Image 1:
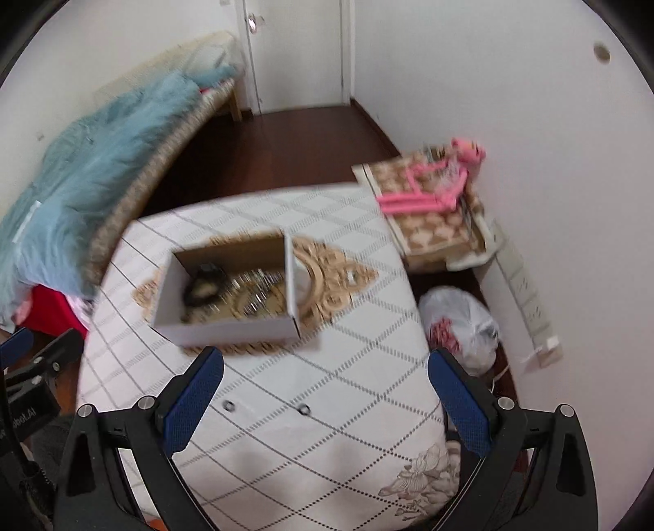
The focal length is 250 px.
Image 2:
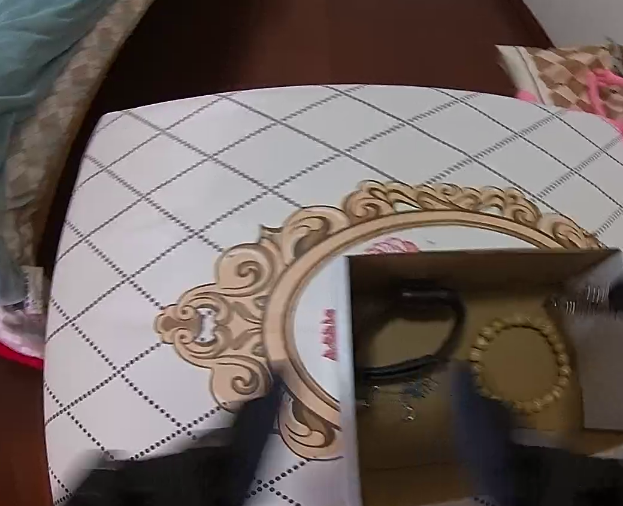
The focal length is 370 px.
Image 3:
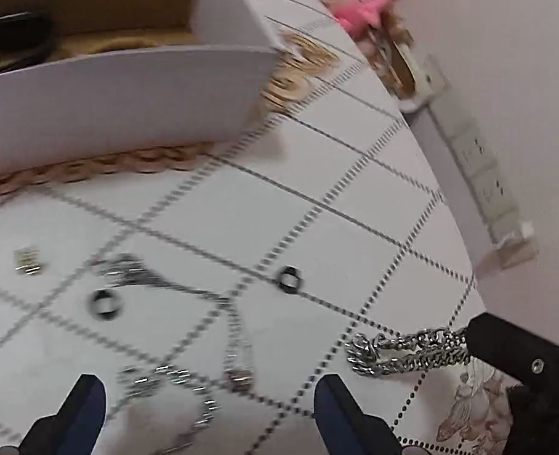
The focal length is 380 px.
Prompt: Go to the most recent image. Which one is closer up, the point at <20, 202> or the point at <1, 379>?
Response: the point at <1, 379>

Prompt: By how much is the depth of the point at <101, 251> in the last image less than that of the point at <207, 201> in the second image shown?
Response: 0.109 m

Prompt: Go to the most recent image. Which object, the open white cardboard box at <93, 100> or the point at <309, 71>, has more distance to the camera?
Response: the point at <309, 71>

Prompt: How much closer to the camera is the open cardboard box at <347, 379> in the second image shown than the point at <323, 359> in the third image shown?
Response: 0.031 m

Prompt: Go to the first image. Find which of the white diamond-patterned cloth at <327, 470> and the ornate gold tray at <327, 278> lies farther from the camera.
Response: the ornate gold tray

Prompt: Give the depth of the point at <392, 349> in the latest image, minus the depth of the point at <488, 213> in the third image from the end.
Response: -0.466 m

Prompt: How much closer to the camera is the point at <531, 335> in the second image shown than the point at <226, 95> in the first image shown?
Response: 1.135 m

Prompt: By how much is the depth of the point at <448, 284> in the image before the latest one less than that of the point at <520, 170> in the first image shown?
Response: 0.254 m

